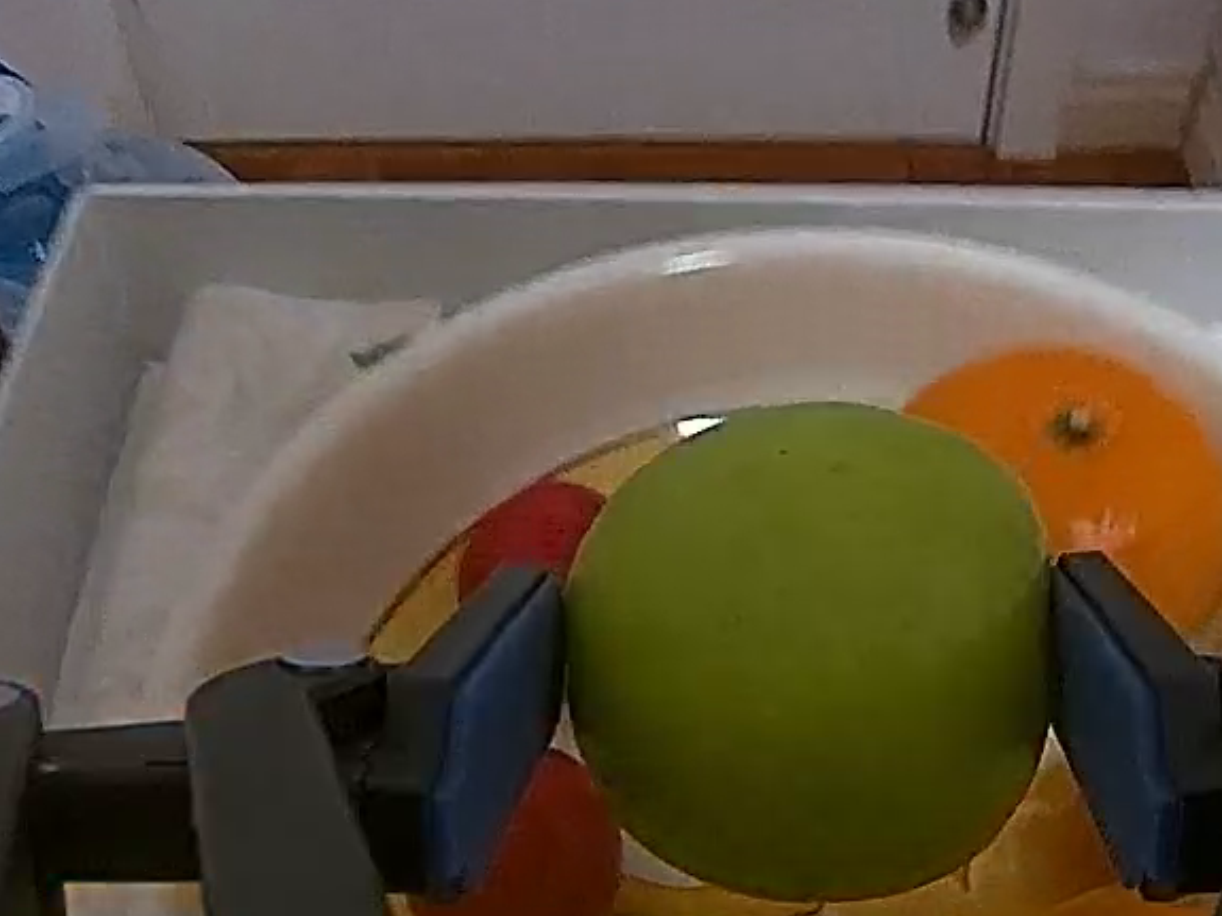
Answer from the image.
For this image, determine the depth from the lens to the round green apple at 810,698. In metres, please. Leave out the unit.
0.128
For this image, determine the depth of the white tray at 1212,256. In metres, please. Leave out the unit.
0.288
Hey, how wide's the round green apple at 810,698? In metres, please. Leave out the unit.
0.042
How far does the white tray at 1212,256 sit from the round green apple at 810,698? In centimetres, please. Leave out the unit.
18.0
